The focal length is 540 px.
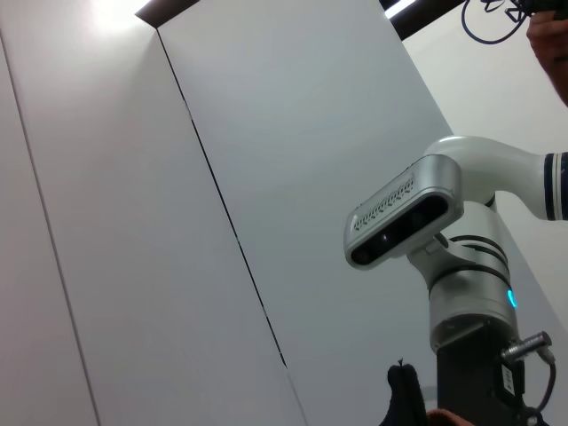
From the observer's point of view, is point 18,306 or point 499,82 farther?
point 499,82

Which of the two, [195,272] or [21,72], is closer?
[21,72]

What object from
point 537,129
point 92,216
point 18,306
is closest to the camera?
point 18,306

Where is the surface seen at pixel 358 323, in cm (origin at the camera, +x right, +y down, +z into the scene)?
(13.3, 18.0, 89.8)

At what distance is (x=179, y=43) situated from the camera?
110.4 centimetres

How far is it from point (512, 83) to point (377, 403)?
2273 mm

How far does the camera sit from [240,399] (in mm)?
769

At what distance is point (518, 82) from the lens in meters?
2.673

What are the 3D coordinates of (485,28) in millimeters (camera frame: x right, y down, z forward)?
(1038, -933, 2727)

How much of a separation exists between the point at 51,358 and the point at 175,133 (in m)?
0.538

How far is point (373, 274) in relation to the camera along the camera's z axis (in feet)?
2.957

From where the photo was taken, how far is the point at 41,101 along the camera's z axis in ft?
2.265

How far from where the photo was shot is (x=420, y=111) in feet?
3.012

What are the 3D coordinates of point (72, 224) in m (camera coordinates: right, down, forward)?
(-0.240, 0.011, 0.636)

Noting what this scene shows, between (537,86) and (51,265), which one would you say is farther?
(537,86)

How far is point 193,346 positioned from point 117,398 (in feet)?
0.549

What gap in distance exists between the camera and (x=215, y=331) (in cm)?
79.3

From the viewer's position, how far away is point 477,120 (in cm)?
268.8

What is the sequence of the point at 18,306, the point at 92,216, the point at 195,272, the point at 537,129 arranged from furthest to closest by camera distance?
the point at 537,129, the point at 195,272, the point at 92,216, the point at 18,306

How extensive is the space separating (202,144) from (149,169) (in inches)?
8.89

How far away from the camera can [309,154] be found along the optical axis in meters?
0.973

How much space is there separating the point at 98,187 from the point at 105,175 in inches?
1.23

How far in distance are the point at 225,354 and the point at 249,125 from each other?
0.441 m
